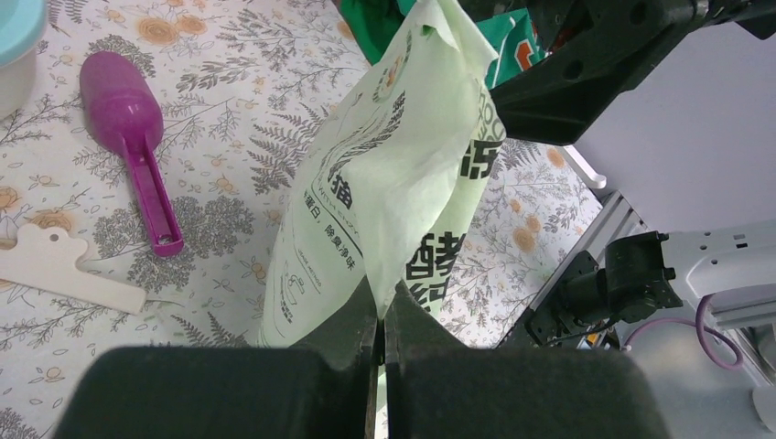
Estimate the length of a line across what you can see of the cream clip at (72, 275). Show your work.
True span: about 4.4 cm
Edge pixels: (67, 297), (83, 239)
Apparent span = sqrt((83 - 67)^2 + (297 - 239)^2) = 60 px
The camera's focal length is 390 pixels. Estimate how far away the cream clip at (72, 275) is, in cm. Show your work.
Depth = focal length * true span / apparent span = 390 * 4.4 / 60 = 28.6 cm
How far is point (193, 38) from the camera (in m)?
0.453
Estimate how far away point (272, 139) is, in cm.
44.6
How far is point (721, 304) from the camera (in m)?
0.703
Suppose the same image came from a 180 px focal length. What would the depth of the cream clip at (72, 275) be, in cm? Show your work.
Depth = focal length * true span / apparent span = 180 * 4.4 / 60 = 13.2 cm
